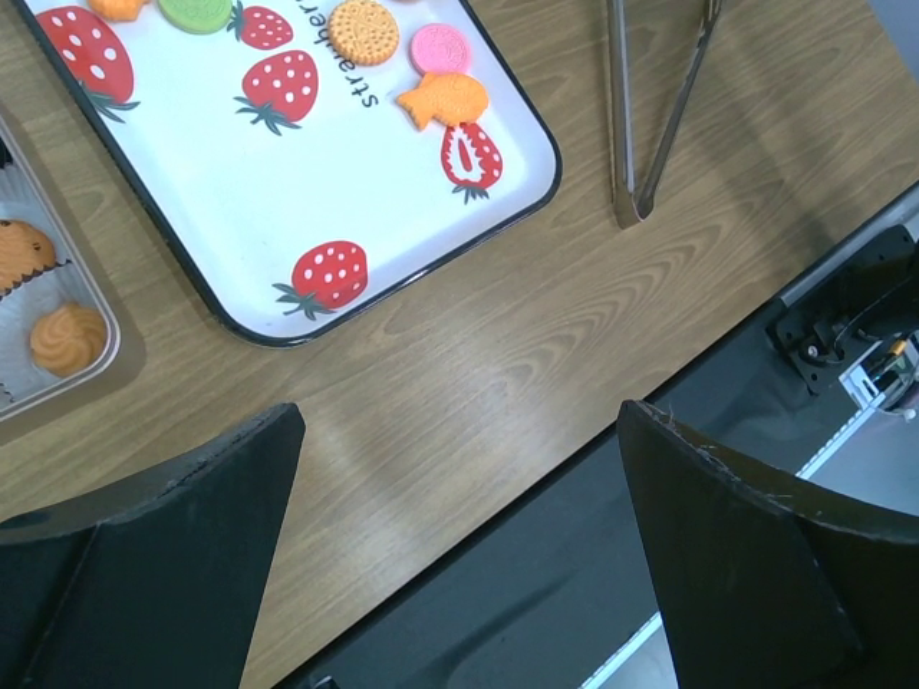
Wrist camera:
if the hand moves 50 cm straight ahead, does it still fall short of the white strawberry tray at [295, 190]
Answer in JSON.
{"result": false}
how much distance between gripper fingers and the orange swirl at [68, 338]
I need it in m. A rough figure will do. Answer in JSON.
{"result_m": 0.26}
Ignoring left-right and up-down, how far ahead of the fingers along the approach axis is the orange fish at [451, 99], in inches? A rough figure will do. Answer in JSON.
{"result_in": 12}
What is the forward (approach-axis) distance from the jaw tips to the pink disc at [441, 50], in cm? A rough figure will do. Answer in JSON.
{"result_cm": 34}
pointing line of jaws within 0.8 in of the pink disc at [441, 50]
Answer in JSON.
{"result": false}
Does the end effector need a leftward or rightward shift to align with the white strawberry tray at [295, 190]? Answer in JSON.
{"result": "left"}
